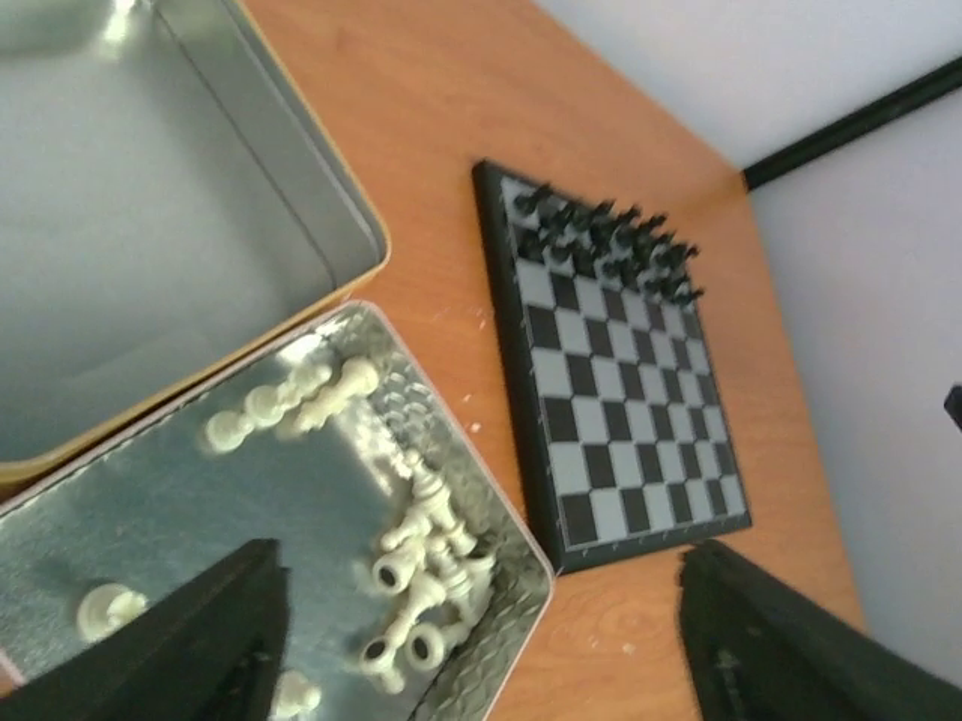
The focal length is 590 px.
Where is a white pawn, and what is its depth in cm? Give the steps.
Position in the image: (226, 431)
Endpoints: (210, 446), (242, 414)
Span in pixels = sqrt((242 - 210)^2 + (446 - 414)^2) = 45 px
Actual span: about 1.8 cm
Depth = focal length * actual span / span in pixels = 590 * 1.8 / 45 = 23.6 cm
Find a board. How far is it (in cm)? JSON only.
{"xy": [623, 439], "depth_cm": 42.4}
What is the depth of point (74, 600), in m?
0.195
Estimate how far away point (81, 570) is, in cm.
19.9
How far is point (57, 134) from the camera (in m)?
0.240
